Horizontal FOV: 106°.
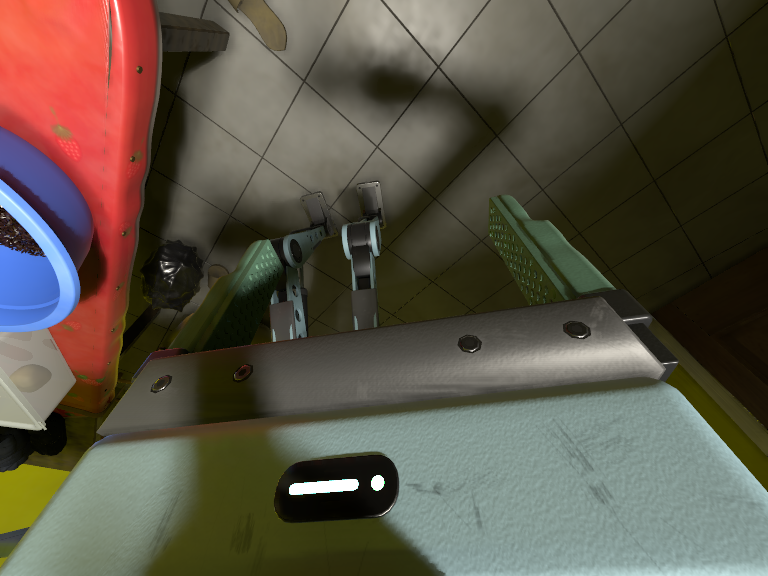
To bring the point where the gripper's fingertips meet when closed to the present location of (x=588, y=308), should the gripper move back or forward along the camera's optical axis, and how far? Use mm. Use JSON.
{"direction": "back", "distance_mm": 90}

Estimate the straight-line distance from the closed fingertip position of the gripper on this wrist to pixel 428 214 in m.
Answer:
1.106

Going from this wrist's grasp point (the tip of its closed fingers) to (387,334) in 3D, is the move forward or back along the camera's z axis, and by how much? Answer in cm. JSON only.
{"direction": "back", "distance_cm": 8.4}

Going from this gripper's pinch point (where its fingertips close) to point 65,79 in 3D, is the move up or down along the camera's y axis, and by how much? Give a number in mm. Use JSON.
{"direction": "up", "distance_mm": 208}

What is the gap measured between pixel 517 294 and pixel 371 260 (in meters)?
1.040

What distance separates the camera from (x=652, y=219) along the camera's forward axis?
1224mm

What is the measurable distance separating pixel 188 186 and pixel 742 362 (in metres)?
2.366

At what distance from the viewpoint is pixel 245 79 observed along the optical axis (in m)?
0.913

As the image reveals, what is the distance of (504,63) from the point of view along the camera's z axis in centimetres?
89.1

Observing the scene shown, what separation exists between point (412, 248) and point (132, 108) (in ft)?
3.441

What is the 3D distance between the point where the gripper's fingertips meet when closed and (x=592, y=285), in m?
0.096

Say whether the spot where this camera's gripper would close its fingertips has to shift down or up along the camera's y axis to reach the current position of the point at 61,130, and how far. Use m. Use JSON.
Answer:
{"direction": "up", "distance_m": 0.168}

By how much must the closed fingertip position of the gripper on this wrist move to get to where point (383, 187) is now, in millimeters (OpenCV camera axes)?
(1, -364, 982)

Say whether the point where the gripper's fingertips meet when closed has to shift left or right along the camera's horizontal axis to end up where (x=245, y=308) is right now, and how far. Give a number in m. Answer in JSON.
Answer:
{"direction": "left", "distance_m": 0.055}

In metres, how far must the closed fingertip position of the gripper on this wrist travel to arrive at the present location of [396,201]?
1.069

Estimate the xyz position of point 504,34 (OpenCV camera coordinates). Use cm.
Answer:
(35.2, -74.0, 84.9)

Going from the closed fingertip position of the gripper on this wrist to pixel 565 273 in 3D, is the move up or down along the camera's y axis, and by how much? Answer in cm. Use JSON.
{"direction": "down", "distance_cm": 2.3}

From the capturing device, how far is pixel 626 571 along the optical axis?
0.105ft

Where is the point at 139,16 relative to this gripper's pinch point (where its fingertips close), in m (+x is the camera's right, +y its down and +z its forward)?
(-0.260, -0.265, 0.163)

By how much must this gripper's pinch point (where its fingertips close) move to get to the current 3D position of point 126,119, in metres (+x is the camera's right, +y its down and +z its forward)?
(-0.312, -0.179, 0.205)
